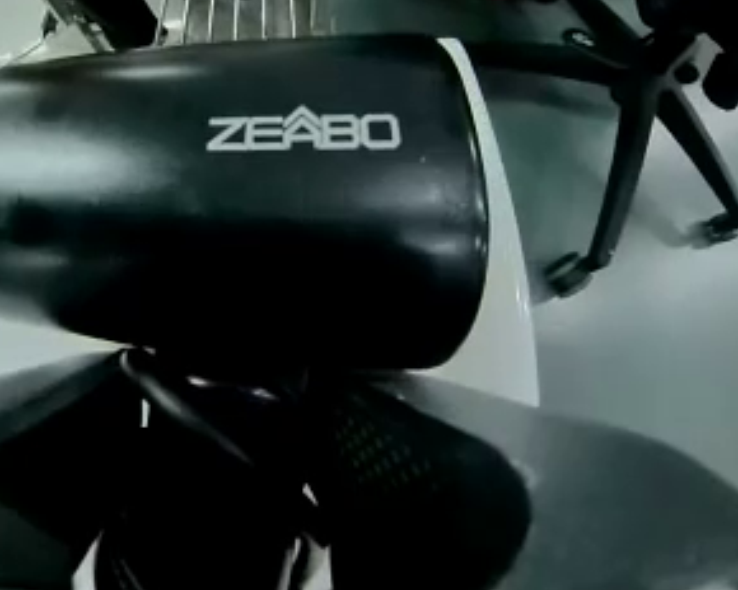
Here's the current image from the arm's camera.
Of the surface at (543, 194) and the black hair dryer at (207, 202), the one with the larger depth is the surface at (543, 194).
In camera coordinates, the surface at (103, 255) has a depth of 0.06 m.
Looking through the camera, the surface at (13, 125) is about 0.05 m away.
The distance from the camera to the surface at (421, 268) is 0.07 m.
The surface at (108, 138) has a depth from the camera of 0.06 m.
Seen from the camera, the surface at (248, 100) lies at a depth of 0.06 m.
From the viewpoint of this photo, the surface at (558, 202) is 0.67 m away.
The vector from the surface at (421, 268) to the surface at (103, 255) has a length of 0.06 m.
